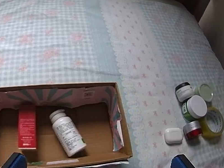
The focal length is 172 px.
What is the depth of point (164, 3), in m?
0.698
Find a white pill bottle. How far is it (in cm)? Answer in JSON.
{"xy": [67, 135], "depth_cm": 37.1}
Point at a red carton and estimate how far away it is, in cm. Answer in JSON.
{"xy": [27, 128], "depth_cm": 36.4}
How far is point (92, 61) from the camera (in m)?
0.502
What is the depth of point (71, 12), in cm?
57.3
